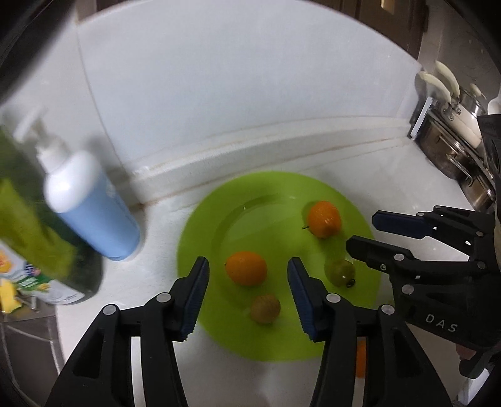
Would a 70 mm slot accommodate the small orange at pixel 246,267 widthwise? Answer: yes
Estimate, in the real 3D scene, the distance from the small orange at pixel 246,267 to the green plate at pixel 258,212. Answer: approximately 83 mm
